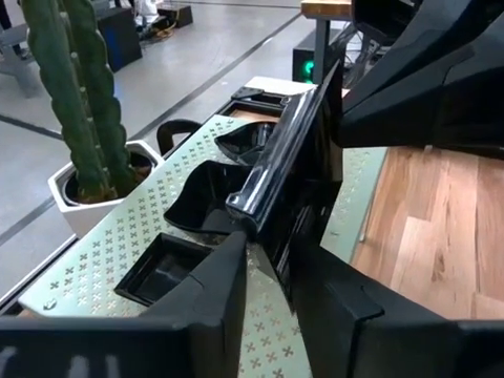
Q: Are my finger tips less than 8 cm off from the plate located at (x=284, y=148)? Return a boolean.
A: True
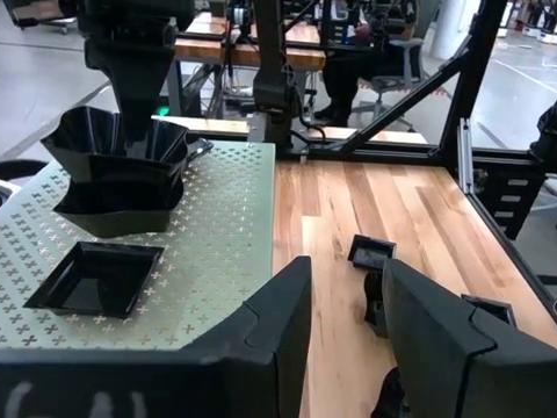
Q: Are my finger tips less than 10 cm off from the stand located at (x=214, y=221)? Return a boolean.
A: False
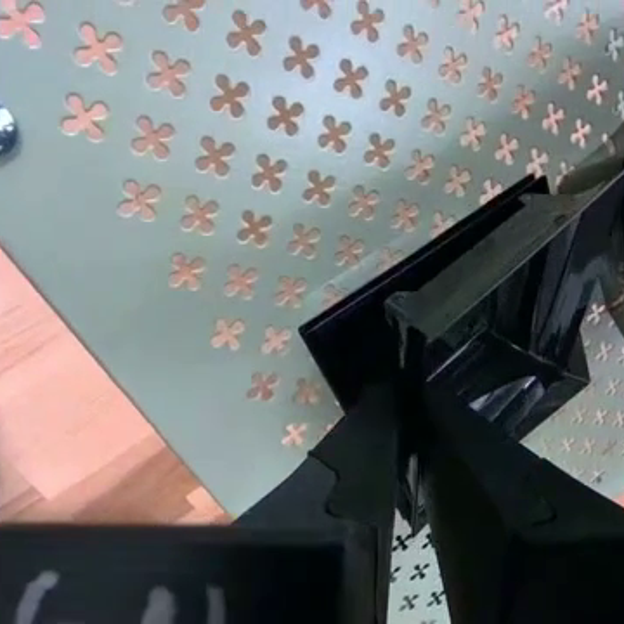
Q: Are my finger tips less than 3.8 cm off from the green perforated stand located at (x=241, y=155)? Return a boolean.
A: False
